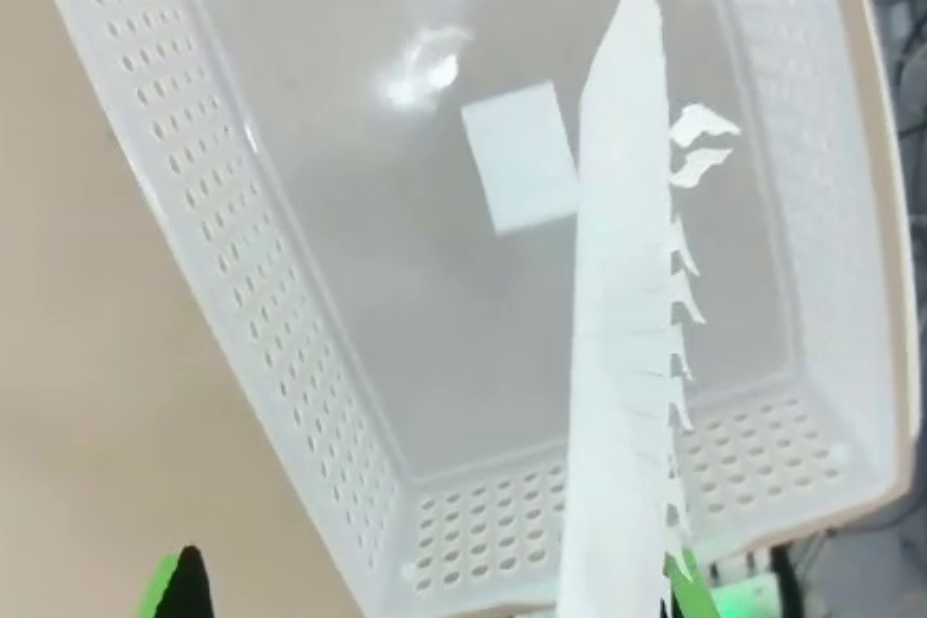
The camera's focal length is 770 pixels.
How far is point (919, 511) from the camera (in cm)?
141.3
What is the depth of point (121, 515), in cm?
37.5
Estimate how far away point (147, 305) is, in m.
0.318
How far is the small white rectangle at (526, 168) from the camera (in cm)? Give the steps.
True size ≈ 5.2 cm
Edges: (504, 93), (543, 223)
Size in the image = √((543 - 504)² + (223 - 93)²) = 136 px
Depth = focal length × true size / size in the image = 770 × 5.2 / 136 = 29.4 cm
